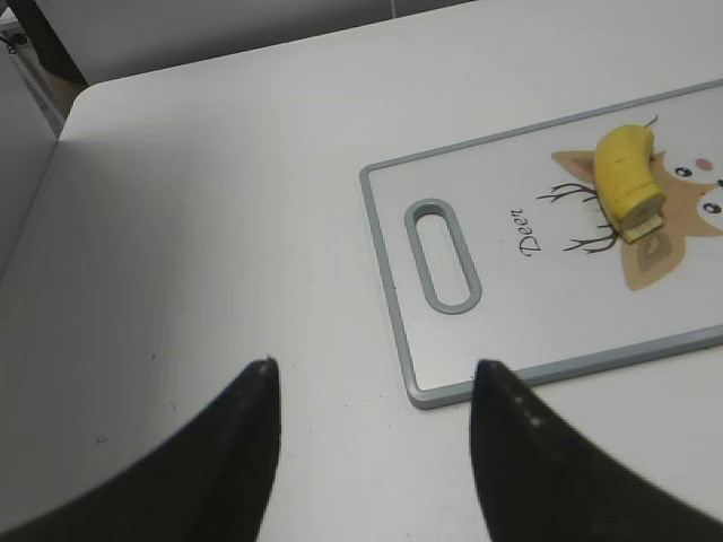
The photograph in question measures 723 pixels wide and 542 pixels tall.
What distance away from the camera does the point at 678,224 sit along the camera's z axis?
39.0 centimetres

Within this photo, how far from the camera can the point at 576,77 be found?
0.512m

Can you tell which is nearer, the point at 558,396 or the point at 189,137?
the point at 558,396

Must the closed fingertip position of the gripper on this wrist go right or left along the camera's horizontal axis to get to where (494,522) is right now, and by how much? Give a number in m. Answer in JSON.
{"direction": "right", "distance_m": 0.022}

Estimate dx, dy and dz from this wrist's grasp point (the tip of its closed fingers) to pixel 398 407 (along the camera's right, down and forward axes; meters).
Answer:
(0.019, 0.063, 0.226)

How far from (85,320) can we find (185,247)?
0.299ft

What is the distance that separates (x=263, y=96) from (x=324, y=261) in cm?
23.1

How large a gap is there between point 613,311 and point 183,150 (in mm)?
399

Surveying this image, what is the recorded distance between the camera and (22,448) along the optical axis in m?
0.365

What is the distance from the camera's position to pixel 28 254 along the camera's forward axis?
1.559 ft

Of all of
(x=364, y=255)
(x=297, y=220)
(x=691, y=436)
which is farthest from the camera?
(x=297, y=220)

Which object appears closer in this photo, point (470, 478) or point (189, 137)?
point (470, 478)

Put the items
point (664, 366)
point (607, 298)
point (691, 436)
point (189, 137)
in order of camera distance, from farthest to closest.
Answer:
point (189, 137) → point (607, 298) → point (664, 366) → point (691, 436)

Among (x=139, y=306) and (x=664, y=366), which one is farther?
(x=139, y=306)

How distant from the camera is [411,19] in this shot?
0.616 metres

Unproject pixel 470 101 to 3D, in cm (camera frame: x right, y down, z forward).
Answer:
(9.8, -14.2, 51.5)

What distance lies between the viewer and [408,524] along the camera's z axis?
0.305 m

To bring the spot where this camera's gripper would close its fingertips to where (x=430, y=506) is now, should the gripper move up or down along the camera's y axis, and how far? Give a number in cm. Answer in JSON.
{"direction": "down", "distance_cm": 10.7}

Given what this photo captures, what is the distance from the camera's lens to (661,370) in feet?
1.105

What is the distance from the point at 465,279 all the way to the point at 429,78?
0.246m

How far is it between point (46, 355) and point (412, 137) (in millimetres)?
340

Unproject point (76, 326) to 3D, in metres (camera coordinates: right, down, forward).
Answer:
(-0.217, 0.054, 0.420)

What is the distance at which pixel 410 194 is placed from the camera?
0.448m

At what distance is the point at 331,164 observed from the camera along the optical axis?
491 millimetres

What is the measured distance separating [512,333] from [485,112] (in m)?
0.231

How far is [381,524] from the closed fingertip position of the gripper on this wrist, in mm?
220

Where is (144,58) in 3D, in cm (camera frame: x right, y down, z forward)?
(-25.2, -22.5, 63.9)
